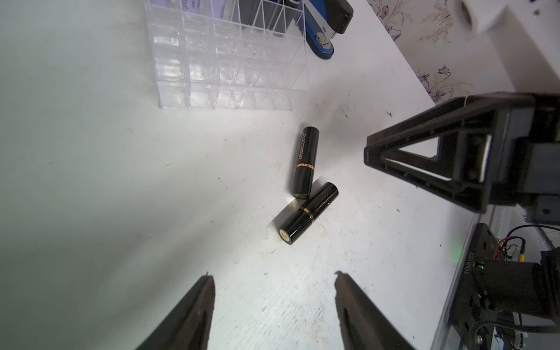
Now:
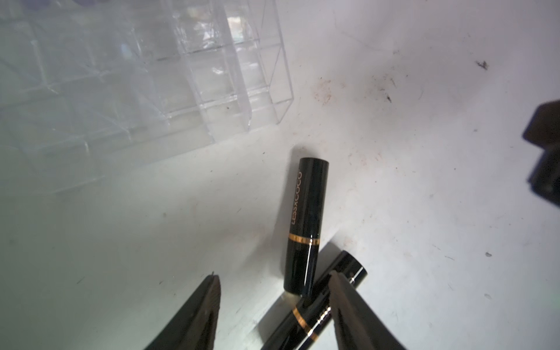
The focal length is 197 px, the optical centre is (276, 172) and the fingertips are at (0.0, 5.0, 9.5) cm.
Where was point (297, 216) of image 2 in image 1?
[303, 154]
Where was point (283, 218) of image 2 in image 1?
[293, 159]
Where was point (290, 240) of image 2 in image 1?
[299, 167]
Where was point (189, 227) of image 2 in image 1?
[239, 151]
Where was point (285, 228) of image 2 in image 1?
[294, 163]
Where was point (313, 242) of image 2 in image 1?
[312, 167]
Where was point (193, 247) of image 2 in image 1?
[240, 163]
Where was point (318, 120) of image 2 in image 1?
[312, 115]
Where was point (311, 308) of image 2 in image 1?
[311, 203]
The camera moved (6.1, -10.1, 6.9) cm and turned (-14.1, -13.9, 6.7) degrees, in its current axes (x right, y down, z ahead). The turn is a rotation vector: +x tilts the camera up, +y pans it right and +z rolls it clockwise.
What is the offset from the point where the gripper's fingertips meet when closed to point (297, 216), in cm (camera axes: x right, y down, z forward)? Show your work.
Same point in image 1: (303, 154)
Lens distortion: small
With the camera's turn undone = (303, 154) rotated by (14.1, 13.9, -6.7) degrees = (352, 93)
Parallax in y = 93 - 216 = -123 px
Pixels from centre = 93 - 172 = -79 px
Depth = (focal length · move down - pixels from centre · move ahead) / parallax = (197 · (-10.1) - (-79) · 6.9) / (-123) = (-1989.7 - (-545.1)) / (-123) = -1444.6 / (-123) = 11.7 cm
Right of the camera = (x - centre x) · depth / focal length = (297 - 276) · 11.7 / 197 = 1.2 cm
Down from the camera = (y - centre y) · depth / focal length = (216 - 172) · 11.7 / 197 = 2.6 cm
Offset = (right, down, depth) - fingertips = (1.2, 2.6, 11.7) - (0.0, 5.0, 9.5) = (1.2, -2.4, 2.2) cm
Would closing now pinch that exact spot? no
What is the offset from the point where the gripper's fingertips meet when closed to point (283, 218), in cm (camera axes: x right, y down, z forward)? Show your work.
Same point in image 1: (293, 159)
Lens distortion: small
With the camera's turn undone = (293, 159) rotated by (14.1, 13.9, -6.7) degrees = (341, 101)
Parallax in y = 101 - 218 = -117 px
Pixels from centre = 101 - 172 = -71 px
Depth = (focal length · move down - pixels from centre · move ahead) / parallax = (197 · (-10.1) - (-71) · 6.9) / (-117) = (-1989.7 - (-489.9)) / (-117) = -1499.8 / (-117) = 12.8 cm
Right of the camera ≈ 0.5 cm
Down from the camera ≈ 2.8 cm
Offset = (right, down, depth) - fingertips = (0.5, 2.8, 12.8) - (0.0, 5.0, 9.5) = (0.5, -2.2, 3.3) cm
Would closing now pinch that exact spot? no
